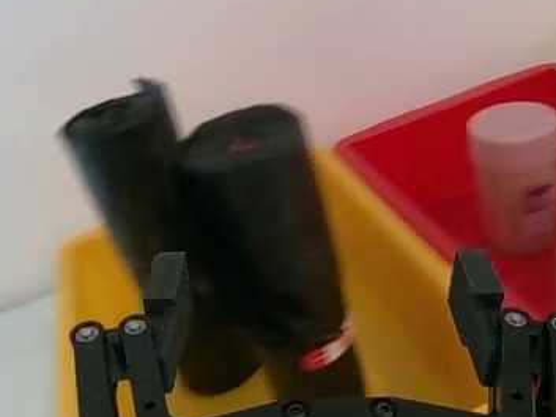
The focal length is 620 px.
### what depth is point (322, 38) at
It's roughly 46.4 cm from the lens.

### point (123, 221) or point (392, 173) nearer to camera
Looks like point (123, 221).

### Estimate the distance from the camera to point (118, 293).
Point (118, 293) sits about 40.4 cm away.

### What's the depth to point (19, 400)?
It's roughly 39.2 cm from the lens.

### What's the depth of point (43, 70) in this frame?
Roughly 41.4 cm from the viewpoint.

### What is the distance between the camera and point (481, 93)?
Close to 44.8 cm.

